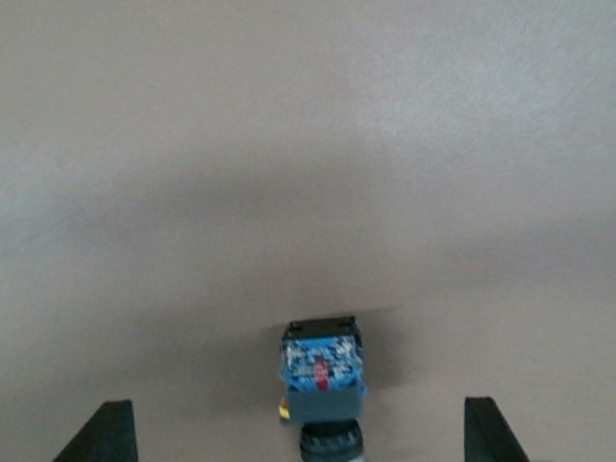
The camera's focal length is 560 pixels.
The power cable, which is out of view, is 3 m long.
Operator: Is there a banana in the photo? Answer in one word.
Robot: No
Operator: Which way is the spot at <326, 412> from the fingertips, left or right, and how far? Use a full sentence.
Robot: Seen from the wrist camera, the spot at <326, 412> is offset from the fingertips by 0.7 centimeters to the right.
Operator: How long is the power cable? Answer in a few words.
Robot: 3 m long
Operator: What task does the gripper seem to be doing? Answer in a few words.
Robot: Reaching for a small object
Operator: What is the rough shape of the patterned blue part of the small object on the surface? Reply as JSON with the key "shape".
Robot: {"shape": "rectangular"}
Operator: What is the distance between the camera and the spot at <326, 412>? Use a full sentence.
Robot: From the lens, the spot at <326, 412> is about 24.5 centimeters away.
